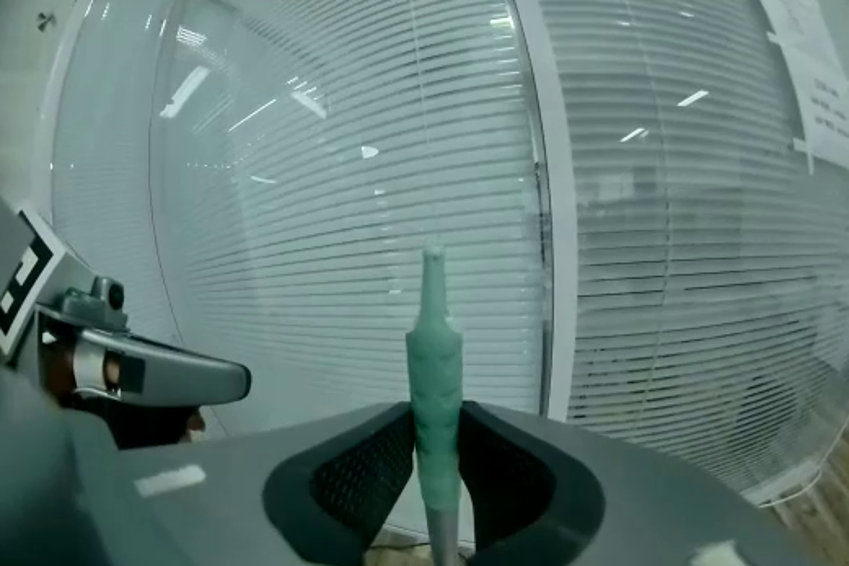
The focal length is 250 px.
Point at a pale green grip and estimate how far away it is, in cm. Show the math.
Pixel: (434, 344)
Endpoints: (409, 379), (460, 379)
Size in pixels = 460 - 409 = 51 px
True size ≈ 2.0 cm
Distance = focal length × true size / size in pixels = 250 × 2.0 / 51 = 9.8 cm
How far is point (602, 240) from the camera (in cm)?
30.6
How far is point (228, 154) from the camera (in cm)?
42.7
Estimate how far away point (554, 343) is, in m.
0.33
